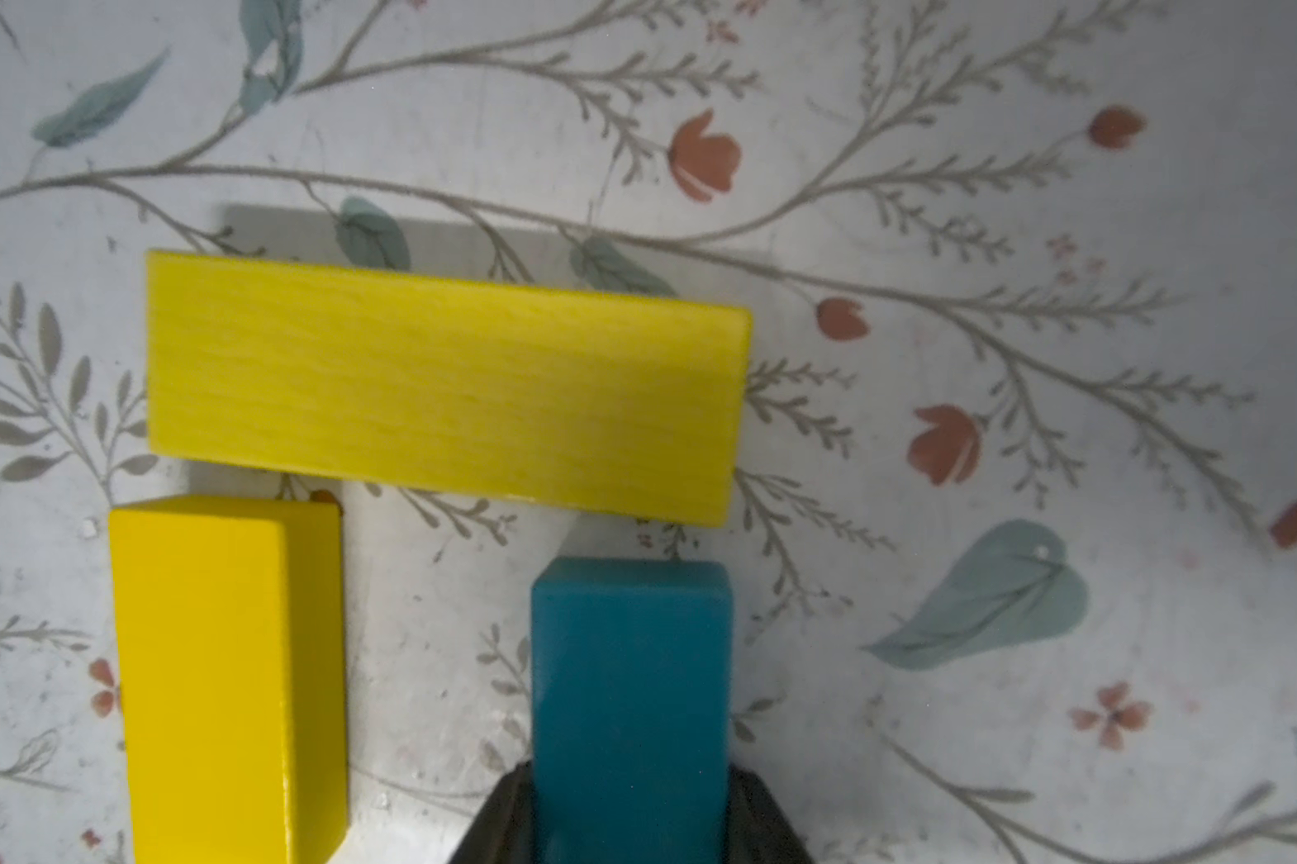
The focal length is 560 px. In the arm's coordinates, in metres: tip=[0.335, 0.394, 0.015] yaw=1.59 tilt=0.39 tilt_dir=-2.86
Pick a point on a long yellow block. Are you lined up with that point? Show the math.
Long yellow block: pixel (443, 386)
Going straight down, the gripper lands at: (640, 802)
Error right in the picture ≈ -0.028 m
Error up in the picture ≈ 0.065 m
Picture right, in the arm's axes = (cos(yaw), sin(yaw)) = (cos(1.59), sin(1.59)) = (-0.019, 1.000)
Picture up, in the arm's axes = (-sin(yaw), cos(yaw)) = (-1.000, -0.019)
Move = error right × picture right + error up × picture up = -0.028 × (-0.019, 1.000) + 0.065 × (-1.000, -0.019) = (-0.064, -0.029) m
Target = tip + move = (0.335, 0.394) + (-0.064, -0.029) = (0.271, 0.365) m
Length of the move = √((-0.064)² + (-0.029)²) = 0.070 m
Lined up (within 0.02 m)? 0.070 ≥ 0.02, so no
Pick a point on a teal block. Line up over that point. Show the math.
Teal block: pixel (633, 687)
Going straight down, the gripper lands at: (640, 802)
Error right in the picture ≈ -0.001 m
Error up in the picture ≈ 0.025 m
Picture right, in the arm's axes = (cos(yaw), sin(yaw)) = (cos(1.59), sin(1.59)) = (-0.019, 1.000)
Picture up, in the arm's axes = (-sin(yaw), cos(yaw)) = (-1.000, -0.019)
Move = error right × picture right + error up × picture up = -0.001 × (-0.019, 1.000) + 0.025 × (-1.000, -0.019) = (-0.025, -0.001) m
Target = tip + move = (0.335, 0.394) + (-0.025, -0.001) = (0.310, 0.393) m
Length of the move = √((-0.025)² + (-0.001)²) = 0.025 m
Lined up before moving (within 0.02 m)? 0.025 ≥ 0.02, so no
